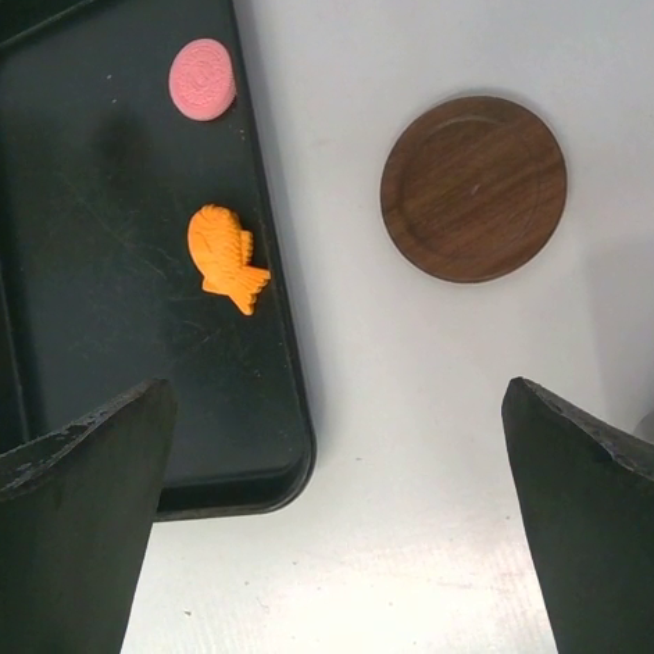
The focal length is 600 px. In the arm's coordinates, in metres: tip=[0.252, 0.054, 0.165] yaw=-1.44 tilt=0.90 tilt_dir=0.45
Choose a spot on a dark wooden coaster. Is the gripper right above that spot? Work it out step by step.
Dark wooden coaster: pixel (475, 186)
Spot straight below the gripper: (459, 340)
Error right in the image ≈ 0.009 m
Error up in the image ≈ 0.074 m
Image right, in the arm's axes = (cos(yaw), sin(yaw)) = (cos(-1.44), sin(-1.44)) = (0.130, -0.991)
Image up, in the arm's axes = (-sin(yaw), cos(yaw)) = (0.991, 0.130)
Move = error right × image right + error up × image up = 0.009 × (0.130, -0.991) + 0.074 × (0.991, 0.130) = (0.075, 0.001) m
Target = tip + move = (0.252, 0.054) + (0.075, 0.001) = (0.327, 0.055) m
Distance to move = √(0.075² + 0.001²) = 0.075 m
Lined up (within 0.02 m)? 0.075 ≥ 0.02, so no
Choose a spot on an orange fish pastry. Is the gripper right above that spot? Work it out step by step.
Orange fish pastry: pixel (228, 256)
Spot straight below the gripper: (459, 340)
Error right in the image ≈ -0.123 m
Error up in the image ≈ 0.043 m
Image right, in the arm's axes = (cos(yaw), sin(yaw)) = (cos(-1.44), sin(-1.44)) = (0.130, -0.991)
Image up, in the arm's axes = (-sin(yaw), cos(yaw)) = (0.991, 0.130)
Move = error right × image right + error up × image up = -0.123 × (0.130, -0.991) + 0.043 × (0.991, 0.130) = (0.027, 0.127) m
Target = tip + move = (0.252, 0.054) + (0.027, 0.127) = (0.279, 0.181) m
Distance to move = √(0.027² + 0.127²) = 0.130 m
Lined up (within 0.02 m)? 0.130 ≥ 0.02, so no
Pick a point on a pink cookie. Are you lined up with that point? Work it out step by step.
Pink cookie: pixel (202, 78)
Spot straight below the gripper: (459, 340)
Error right in the image ≈ -0.145 m
Error up in the image ≈ 0.145 m
Image right, in the arm's axes = (cos(yaw), sin(yaw)) = (cos(-1.44), sin(-1.44)) = (0.130, -0.991)
Image up, in the arm's axes = (-sin(yaw), cos(yaw)) = (0.991, 0.130)
Move = error right × image right + error up × image up = -0.145 × (0.130, -0.991) + 0.145 × (0.991, 0.130) = (0.125, 0.163) m
Target = tip + move = (0.252, 0.054) + (0.125, 0.163) = (0.377, 0.217) m
Distance to move = √(0.125² + 0.163²) = 0.205 m
Lined up (within 0.02 m)? 0.205 ≥ 0.02, so no
